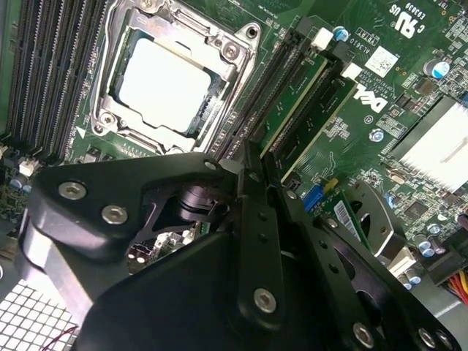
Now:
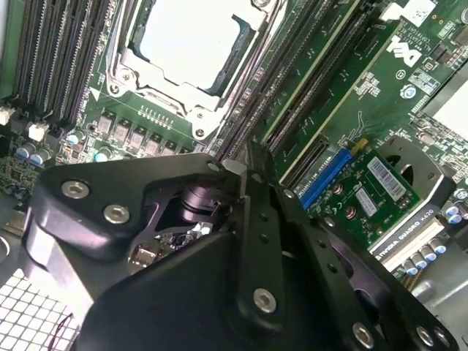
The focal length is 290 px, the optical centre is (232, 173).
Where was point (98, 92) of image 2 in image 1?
[83, 131]
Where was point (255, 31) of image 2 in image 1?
[226, 82]
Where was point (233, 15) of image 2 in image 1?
[204, 68]
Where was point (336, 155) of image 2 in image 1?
[310, 191]
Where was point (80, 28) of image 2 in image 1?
[65, 76]
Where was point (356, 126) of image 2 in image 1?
[328, 165]
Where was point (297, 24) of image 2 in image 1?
[266, 74]
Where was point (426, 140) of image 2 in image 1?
[396, 179]
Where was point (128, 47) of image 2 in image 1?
[108, 93]
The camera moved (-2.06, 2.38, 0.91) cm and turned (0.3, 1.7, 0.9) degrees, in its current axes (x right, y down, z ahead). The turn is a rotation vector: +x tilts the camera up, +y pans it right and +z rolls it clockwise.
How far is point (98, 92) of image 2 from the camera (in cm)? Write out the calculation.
In image 1: (83, 131)
Lens distortion: small
Corrected for the turn = (83, 131) rotated by (-0.3, -1.7, -0.9) degrees = (71, 134)
Shift in y = 134 - 92 = 42 px
Pixels from centre = 134 - 173 = -39 px
Depth = (focal length * move down - pixels from centre * move ahead) / shift = (290 * 2.38 - (-39) * 0.91) / 42 = (690.2 - (-35.49)) / 42 = 725.69 / 42 = 17.3 cm
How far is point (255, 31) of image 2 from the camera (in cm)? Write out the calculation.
In image 1: (226, 82)
Lens distortion: small
Corrected for the turn = (226, 82) rotated by (-0.3, -1.7, -0.9) degrees = (216, 84)
Shift in y = 84 - 31 = 53 px
Pixels from centre = 84 - 173 = -89 px
Depth = (focal length * move down - pixels from centre * move ahead) / shift = (290 * 2.38 - (-89) * 0.91) / 53 = (690.2 - (-80.99)) / 53 = 771.19 / 53 = 14.6 cm
